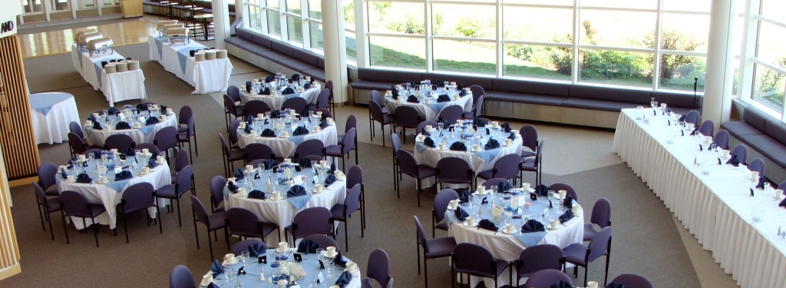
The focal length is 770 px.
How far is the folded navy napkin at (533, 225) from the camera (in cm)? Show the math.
Opposite edges: (521, 230), (545, 228)
Physical size: about 25.4 cm
Size in the image = sqrt((545 - 521)^2 + (230 - 228)^2) = 24 px
Distance from the camera = focal length * physical size / size in the image = 770 * 25.4 / 24 = 814.9 cm
